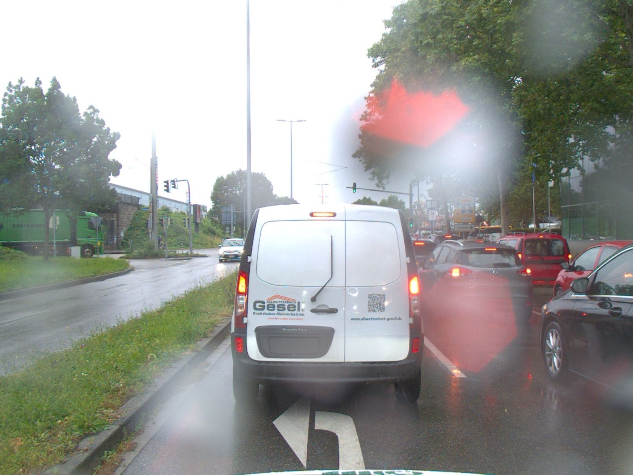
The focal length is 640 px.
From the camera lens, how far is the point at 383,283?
18.0 feet

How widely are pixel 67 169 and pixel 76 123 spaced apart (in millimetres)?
2160

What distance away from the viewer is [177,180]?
58.5m

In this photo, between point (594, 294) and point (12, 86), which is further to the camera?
point (12, 86)

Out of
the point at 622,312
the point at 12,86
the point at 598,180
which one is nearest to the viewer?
the point at 622,312

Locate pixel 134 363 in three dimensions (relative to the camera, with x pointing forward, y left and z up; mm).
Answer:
(6023, 1691, -1119)

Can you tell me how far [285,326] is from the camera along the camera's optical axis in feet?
18.0

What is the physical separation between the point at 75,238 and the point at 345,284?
51728 mm

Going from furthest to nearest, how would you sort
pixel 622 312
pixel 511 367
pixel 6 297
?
pixel 6 297
pixel 511 367
pixel 622 312

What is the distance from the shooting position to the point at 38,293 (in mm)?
21372

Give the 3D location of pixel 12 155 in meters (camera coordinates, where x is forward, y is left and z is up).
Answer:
(31.34, 14.65, 3.77)

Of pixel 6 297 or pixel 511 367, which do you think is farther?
pixel 6 297

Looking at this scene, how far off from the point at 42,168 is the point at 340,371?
30.6m

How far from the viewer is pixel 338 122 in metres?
5.52

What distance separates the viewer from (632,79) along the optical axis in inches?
653

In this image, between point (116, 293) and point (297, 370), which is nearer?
point (297, 370)

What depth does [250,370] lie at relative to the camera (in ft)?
17.7

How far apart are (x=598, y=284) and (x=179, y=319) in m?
5.70

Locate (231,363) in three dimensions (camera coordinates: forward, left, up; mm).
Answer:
(5413, 712, -1011)

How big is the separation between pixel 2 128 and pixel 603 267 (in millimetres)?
31030

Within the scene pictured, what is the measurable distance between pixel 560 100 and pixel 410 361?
17592 millimetres

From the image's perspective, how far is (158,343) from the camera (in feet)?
25.6

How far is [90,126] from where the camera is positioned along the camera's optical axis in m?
31.4
